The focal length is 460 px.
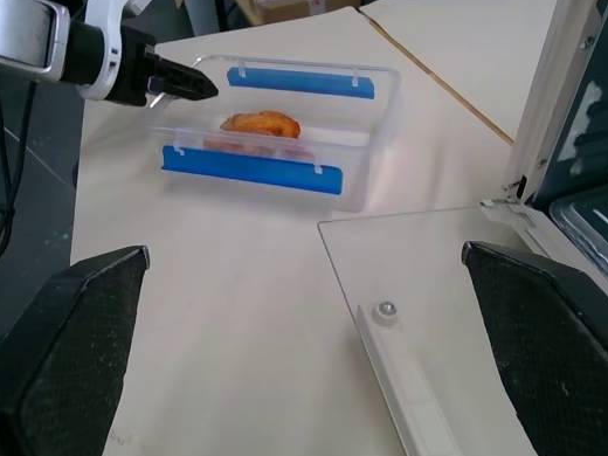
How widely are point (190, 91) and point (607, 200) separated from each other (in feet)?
1.100

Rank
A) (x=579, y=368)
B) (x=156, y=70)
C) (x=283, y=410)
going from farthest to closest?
(x=156, y=70) → (x=283, y=410) → (x=579, y=368)

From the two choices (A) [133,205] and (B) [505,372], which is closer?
(B) [505,372]

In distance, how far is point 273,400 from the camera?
25.9cm

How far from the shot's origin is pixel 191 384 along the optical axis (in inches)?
10.52

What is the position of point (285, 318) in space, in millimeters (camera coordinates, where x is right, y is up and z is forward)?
(-12, -58, 296)

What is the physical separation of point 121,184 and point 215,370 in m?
0.209

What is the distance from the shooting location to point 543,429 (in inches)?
2.98

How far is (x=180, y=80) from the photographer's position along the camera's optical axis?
39.7cm

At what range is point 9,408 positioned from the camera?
0.170 feet

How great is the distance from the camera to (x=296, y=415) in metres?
0.252

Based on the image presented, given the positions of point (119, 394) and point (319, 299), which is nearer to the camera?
point (119, 394)

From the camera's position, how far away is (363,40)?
59.0 cm

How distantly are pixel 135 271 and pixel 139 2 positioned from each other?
13.65 inches

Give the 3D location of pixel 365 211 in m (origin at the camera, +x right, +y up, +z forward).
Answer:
(0.048, 0.014, 0.367)

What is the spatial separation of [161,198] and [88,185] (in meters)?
0.073

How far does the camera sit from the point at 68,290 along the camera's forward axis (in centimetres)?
7.0

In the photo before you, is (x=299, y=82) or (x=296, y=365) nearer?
(x=296, y=365)

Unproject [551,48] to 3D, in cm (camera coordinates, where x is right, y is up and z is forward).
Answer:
(13.7, 10.0, 25.7)

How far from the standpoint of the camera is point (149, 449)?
24.2 centimetres

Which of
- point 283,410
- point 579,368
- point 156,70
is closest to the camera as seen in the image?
point 579,368

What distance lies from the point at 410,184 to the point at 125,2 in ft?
0.883

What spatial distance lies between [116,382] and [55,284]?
21 millimetres
